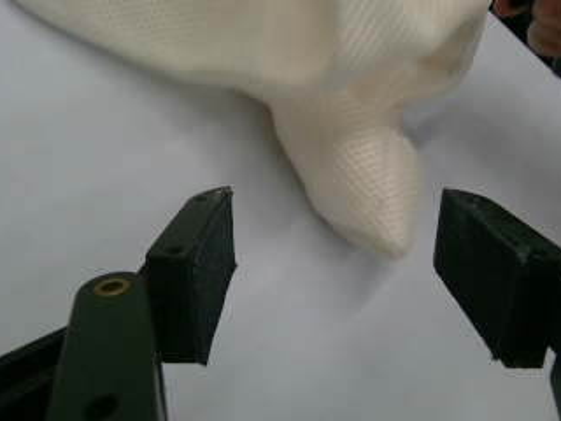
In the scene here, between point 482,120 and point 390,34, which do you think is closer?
point 390,34

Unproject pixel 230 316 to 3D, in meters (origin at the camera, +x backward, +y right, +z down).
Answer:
(-0.187, -0.024, 0.052)

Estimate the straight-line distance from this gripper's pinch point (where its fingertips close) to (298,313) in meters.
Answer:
0.102

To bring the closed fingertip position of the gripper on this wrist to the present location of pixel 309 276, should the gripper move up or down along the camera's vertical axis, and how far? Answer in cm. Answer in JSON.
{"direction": "down", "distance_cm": 3.4}

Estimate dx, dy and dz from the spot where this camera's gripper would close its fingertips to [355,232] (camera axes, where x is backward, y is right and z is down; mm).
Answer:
(-93, 25, 10)

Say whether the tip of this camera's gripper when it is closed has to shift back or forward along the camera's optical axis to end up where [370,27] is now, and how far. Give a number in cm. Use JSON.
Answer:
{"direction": "forward", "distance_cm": 5.2}

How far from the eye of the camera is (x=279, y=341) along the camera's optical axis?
0.189m

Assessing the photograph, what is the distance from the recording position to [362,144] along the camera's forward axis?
0.653 feet

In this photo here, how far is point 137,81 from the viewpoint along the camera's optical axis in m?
0.229

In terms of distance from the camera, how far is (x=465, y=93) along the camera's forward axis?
0.352 metres

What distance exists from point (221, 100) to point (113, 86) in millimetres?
63

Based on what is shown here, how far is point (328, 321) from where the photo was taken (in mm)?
202

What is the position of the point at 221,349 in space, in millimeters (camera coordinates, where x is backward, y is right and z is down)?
(-179, -27, 65)

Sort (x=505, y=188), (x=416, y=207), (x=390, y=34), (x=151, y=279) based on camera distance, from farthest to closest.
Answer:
1. (x=505, y=188)
2. (x=416, y=207)
3. (x=390, y=34)
4. (x=151, y=279)

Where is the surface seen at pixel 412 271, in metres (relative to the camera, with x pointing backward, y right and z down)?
(-0.236, 0.084, 0.038)

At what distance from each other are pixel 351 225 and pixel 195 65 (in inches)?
5.15

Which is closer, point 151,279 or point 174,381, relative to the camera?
point 151,279

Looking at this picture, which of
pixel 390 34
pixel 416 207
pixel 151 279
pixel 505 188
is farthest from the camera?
pixel 505 188

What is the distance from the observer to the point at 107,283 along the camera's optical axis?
74 millimetres

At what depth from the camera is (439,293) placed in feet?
0.774

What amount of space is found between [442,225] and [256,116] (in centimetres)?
17.0

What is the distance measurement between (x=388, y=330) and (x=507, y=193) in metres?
0.178

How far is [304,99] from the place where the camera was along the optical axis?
0.667ft

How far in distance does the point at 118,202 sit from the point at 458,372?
210 mm

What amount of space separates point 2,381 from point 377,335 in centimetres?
18.1

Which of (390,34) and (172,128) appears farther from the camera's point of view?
(172,128)

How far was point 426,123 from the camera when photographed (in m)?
0.309
